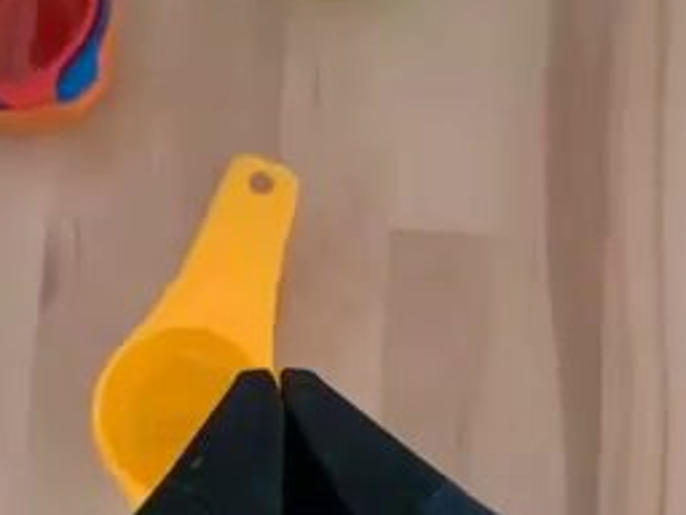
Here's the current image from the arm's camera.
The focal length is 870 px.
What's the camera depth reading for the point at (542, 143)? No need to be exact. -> around 39 cm
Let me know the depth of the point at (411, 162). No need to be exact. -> around 37 cm
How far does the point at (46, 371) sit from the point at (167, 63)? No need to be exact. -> around 14 cm
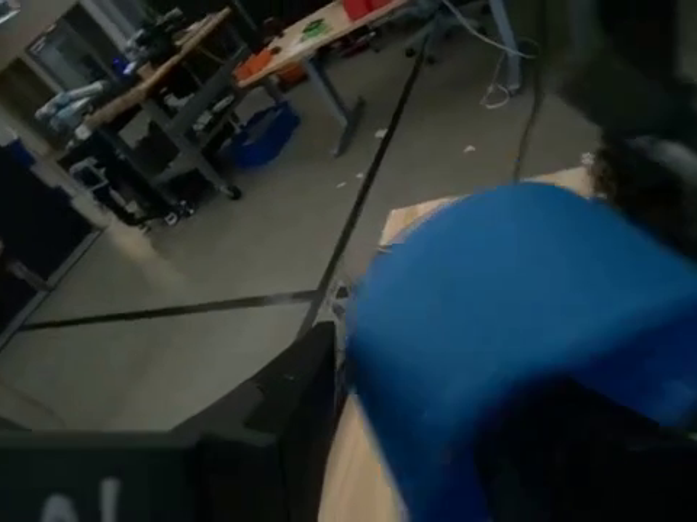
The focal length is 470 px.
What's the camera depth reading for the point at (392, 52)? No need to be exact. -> around 399 cm
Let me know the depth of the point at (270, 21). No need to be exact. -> around 396 cm
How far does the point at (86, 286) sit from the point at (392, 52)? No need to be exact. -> around 331 cm
